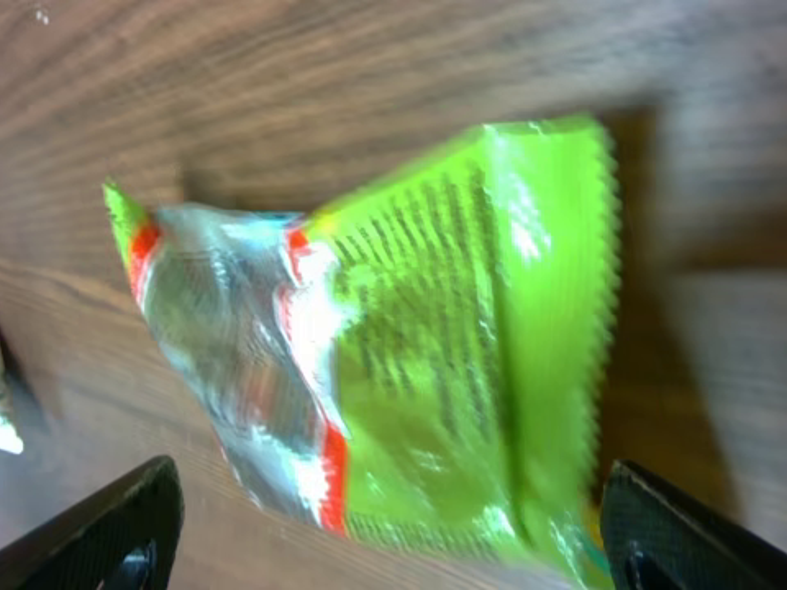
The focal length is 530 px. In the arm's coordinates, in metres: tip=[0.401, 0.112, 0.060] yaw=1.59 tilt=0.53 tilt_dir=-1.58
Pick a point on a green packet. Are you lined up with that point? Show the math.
Green packet: at (381, 328)
Spot straight below the gripper: (454, 406)
Gap right in the image ≈ -0.020 m
Gap up in the image ≈ 0.013 m
Image right, in the arm's axes = (cos(yaw), sin(yaw)) = (cos(1.59), sin(1.59)) = (-0.019, 1.000)
Image up, in the arm's axes = (-sin(yaw), cos(yaw)) = (-1.000, -0.019)
Move = gap right · image right + gap up · image up = -0.020 · (-0.019, 1.000) + 0.013 · (-1.000, -0.019) = (-0.013, -0.020) m
New position = tip + move = (0.401, 0.112) + (-0.013, -0.020) = (0.388, 0.092) m
Length of the move = √((-0.013)² + (-0.020)²) = 0.024 m
Lined up (within 0.02 m)? 0.024 ≥ 0.02, so no
